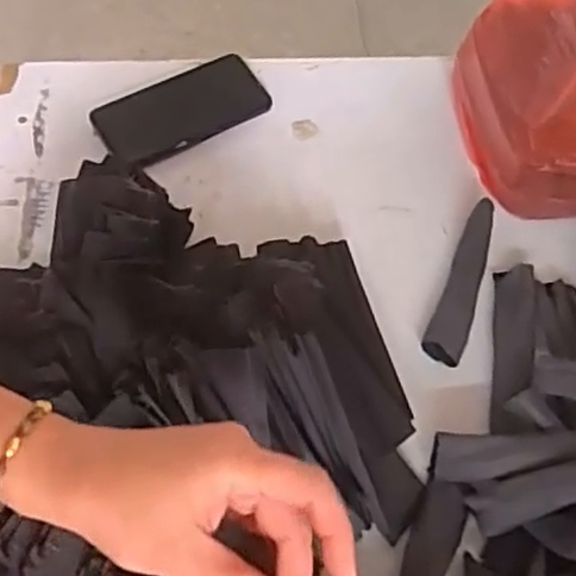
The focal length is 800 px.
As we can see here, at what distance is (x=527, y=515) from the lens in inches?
23.38

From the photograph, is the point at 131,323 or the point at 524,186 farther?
the point at 524,186

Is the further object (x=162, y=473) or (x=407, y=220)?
(x=407, y=220)

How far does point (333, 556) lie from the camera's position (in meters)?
0.379

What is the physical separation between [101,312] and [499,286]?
1.122ft

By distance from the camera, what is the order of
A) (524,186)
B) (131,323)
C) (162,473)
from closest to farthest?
(162,473) < (131,323) < (524,186)

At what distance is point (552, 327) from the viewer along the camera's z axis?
691mm

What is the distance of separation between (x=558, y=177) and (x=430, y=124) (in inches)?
5.89

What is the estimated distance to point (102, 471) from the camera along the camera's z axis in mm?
379

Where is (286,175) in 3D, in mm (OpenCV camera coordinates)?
(-2, -110, 769)

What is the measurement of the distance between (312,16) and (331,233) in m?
1.416

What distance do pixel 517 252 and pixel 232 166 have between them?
27.7 centimetres

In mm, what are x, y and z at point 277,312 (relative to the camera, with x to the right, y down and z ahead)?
(-7, 15, 594)

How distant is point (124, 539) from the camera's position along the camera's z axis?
0.380 metres

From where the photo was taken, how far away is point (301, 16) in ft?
6.483

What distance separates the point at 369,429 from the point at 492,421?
4.32 inches

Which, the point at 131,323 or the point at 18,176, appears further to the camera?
the point at 18,176

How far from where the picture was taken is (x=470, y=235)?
735 mm

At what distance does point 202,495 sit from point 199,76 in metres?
0.520

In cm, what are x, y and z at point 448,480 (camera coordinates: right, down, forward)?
(12.0, 14.1, 63.3)

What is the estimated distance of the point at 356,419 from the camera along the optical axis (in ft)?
2.093

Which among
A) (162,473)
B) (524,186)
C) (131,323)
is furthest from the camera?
(524,186)

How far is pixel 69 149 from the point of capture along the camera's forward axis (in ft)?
2.502
